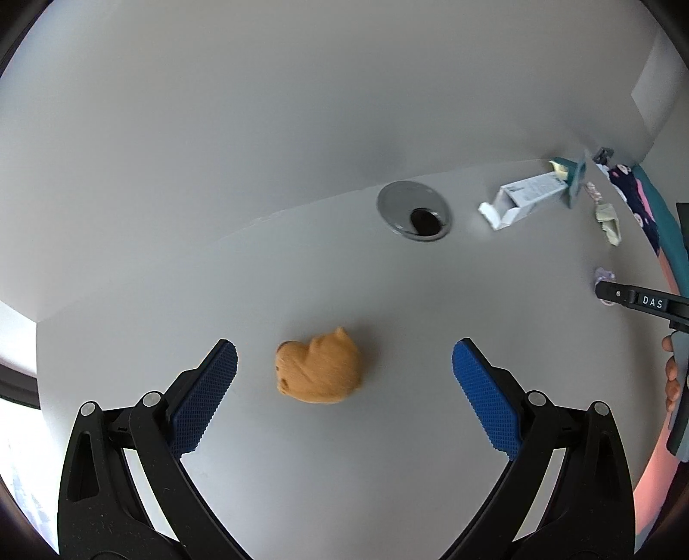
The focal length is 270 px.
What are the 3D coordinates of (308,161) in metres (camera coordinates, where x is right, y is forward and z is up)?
(-0.026, 0.175, 0.081)

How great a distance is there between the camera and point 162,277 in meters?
0.171

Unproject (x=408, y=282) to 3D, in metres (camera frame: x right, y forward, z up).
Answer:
(0.045, 0.185, -0.004)

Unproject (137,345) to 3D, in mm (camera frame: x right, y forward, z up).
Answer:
(-153, 146, -51)

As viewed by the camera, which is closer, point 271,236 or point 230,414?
point 230,414

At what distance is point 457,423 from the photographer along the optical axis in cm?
14.3

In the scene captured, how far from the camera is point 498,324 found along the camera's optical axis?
0.176 m

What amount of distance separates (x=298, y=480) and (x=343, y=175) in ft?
0.714

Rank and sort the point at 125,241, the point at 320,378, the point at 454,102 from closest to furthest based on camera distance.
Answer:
the point at 320,378 < the point at 125,241 < the point at 454,102

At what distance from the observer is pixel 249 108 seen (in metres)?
0.121

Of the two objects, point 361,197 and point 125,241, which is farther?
point 361,197

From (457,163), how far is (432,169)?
0.034m

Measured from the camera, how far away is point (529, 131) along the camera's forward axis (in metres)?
0.230

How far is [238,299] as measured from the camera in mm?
170

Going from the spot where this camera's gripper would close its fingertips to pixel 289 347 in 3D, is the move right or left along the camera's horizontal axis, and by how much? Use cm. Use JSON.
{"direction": "left", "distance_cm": 2.9}

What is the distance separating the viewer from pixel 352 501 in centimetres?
11.7

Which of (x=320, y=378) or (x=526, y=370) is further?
(x=526, y=370)

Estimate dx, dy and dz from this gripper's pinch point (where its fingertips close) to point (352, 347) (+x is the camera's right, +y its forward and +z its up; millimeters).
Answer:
(4, 4, -2)

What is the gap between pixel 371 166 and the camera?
0.669ft

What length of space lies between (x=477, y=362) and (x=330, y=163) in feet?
0.534

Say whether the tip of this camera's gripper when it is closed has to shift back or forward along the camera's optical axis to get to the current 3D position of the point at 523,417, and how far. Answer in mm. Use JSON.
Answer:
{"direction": "back", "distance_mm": 71}

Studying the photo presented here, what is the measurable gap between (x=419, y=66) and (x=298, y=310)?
186 millimetres

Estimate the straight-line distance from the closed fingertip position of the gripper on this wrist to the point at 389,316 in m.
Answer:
0.052

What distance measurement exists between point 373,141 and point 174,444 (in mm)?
210

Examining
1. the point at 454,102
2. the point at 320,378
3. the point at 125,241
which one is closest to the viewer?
the point at 320,378

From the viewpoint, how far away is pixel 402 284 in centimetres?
18.5

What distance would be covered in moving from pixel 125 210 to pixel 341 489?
0.733 ft
